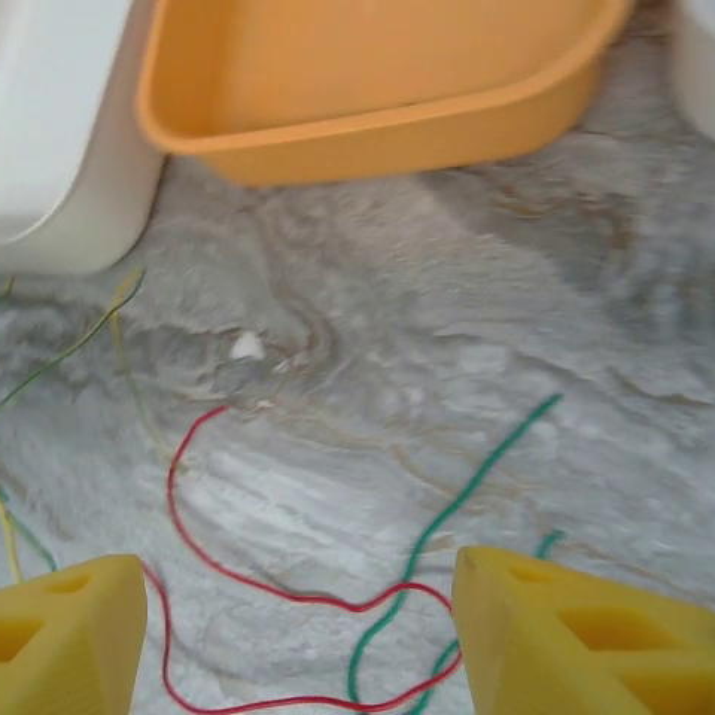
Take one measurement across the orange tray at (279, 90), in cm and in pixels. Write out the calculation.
Actual size: about 23.3 cm
Edge pixels: (139, 92), (592, 92)
Apparent size = 592 - 139 = 453 px
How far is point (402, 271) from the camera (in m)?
0.311
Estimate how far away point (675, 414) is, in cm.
24.0
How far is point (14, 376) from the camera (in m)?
0.421
